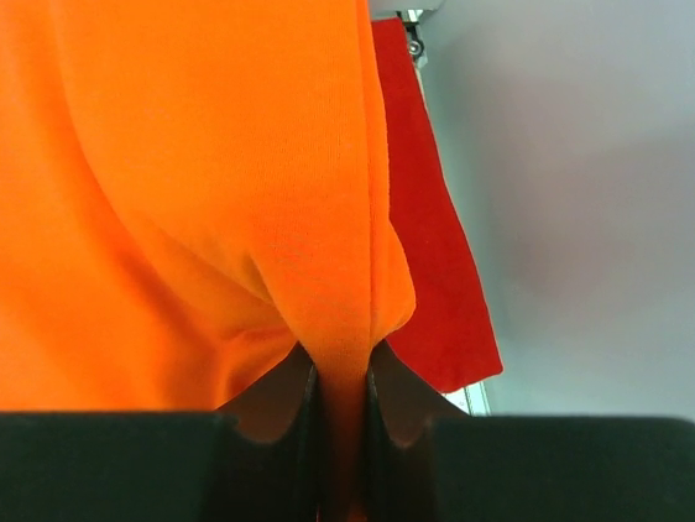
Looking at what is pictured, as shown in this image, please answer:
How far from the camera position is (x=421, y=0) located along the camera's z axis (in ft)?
0.903

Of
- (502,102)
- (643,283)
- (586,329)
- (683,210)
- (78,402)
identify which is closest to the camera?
(78,402)

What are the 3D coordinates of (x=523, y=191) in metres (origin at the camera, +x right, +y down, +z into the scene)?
(0.088, -0.035, 0.241)

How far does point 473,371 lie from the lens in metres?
0.260

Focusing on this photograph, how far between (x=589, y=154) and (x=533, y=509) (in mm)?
202

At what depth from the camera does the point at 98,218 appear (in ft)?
0.486

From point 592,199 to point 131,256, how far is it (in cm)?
18.0

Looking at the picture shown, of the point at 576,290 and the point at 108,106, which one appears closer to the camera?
the point at 108,106

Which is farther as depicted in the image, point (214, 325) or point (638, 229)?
point (638, 229)

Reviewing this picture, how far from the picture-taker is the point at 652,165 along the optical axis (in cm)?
17.6

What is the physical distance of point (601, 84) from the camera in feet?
0.621

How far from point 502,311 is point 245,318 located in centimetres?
17.6

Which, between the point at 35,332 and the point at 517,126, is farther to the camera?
the point at 517,126

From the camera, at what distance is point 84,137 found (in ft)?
0.482

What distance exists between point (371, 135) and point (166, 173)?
0.060m

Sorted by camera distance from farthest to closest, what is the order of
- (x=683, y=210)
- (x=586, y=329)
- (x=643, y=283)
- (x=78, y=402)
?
(x=586, y=329) > (x=643, y=283) > (x=683, y=210) > (x=78, y=402)

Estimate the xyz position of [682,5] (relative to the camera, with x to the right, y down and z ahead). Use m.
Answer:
(0.108, -0.082, 0.156)

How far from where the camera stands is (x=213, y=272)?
0.472 feet

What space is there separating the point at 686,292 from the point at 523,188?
0.296 feet

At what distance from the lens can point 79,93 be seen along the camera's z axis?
14.7cm

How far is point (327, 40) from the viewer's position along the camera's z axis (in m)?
0.129

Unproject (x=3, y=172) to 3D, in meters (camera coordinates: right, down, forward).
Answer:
(-0.105, -0.027, 0.147)
